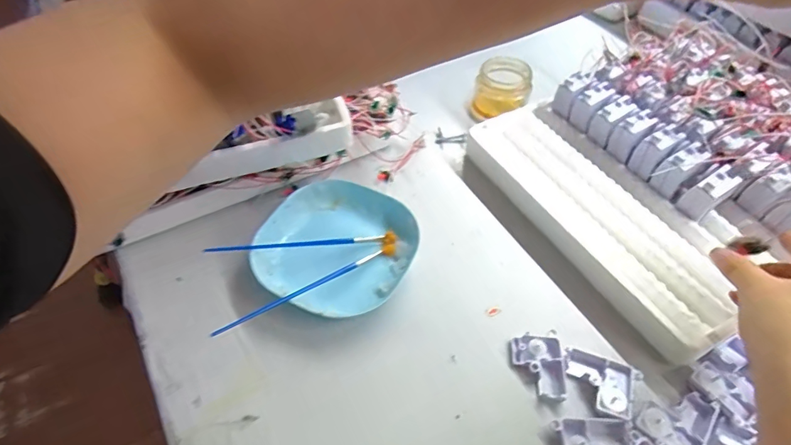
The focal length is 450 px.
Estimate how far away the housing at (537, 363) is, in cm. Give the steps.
Edges: (542, 336), (542, 399)
True size parallel to the image plane ≈ 4.7 cm
Apparent size = 399 - 336 = 63 px
Depth = focal length * true size / apparent size = 450 * 4.7 / 63 = 33.6 cm
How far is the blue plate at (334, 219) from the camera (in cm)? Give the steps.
Edges: (271, 213), (401, 280)
True size parallel to the image plane ≈ 13.0 cm
Apparent size = sqrt((401 - 271)^2 + (280 - 213)^2) = 146 px
Depth = focal length * true size / apparent size = 450 * 13.0 / 146 = 40.1 cm
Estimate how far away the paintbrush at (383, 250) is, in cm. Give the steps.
Edges: (212, 332), (396, 249)
True size parallel to the image plane ≈ 16.4 cm
Apparent size = sqrt((396 - 212)^2 + (332 - 249)^2) = 202 px
Depth = focal length * true size / apparent size = 450 * 16.4 / 202 = 36.5 cm
